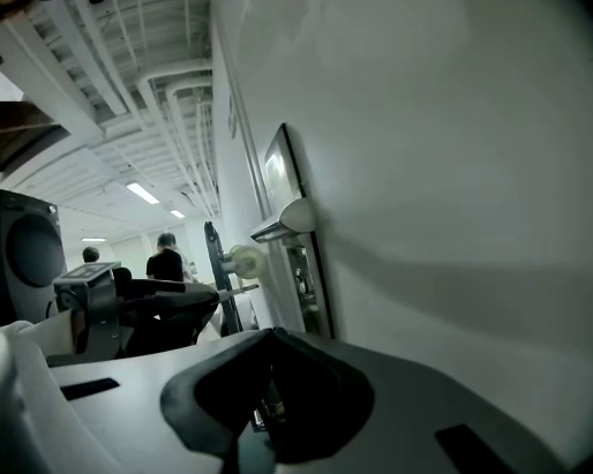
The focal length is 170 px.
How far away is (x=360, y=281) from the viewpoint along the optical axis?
15.3cm

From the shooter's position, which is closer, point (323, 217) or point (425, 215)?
point (425, 215)

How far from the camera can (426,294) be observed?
9.7 cm

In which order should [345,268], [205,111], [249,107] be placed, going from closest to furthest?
[345,268] < [249,107] < [205,111]

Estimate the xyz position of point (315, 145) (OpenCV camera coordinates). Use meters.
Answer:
(0.020, -0.089, 0.161)

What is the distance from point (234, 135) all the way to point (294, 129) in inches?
22.22

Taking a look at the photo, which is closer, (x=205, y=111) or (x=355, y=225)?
(x=355, y=225)

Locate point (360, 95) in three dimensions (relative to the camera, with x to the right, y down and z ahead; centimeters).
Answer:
(4.6, -9.7, 10.0)

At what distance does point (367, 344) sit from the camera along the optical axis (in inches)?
6.24

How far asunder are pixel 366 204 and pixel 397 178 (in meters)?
0.03

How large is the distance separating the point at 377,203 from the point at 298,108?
0.441 feet

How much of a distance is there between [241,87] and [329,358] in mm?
452

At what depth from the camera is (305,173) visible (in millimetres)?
192

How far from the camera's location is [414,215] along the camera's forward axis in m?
0.10

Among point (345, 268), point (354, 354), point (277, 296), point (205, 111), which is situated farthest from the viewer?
point (205, 111)

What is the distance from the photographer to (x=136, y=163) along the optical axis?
5.779 ft

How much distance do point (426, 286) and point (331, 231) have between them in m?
0.10

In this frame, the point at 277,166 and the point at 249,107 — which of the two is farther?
the point at 249,107

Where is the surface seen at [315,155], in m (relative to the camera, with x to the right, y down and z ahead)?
(0.020, -0.081, 0.165)

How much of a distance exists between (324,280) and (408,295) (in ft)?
0.36

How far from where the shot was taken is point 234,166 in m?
0.77

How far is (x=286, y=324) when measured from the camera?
57.9 cm

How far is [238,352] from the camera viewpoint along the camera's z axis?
0.240 ft
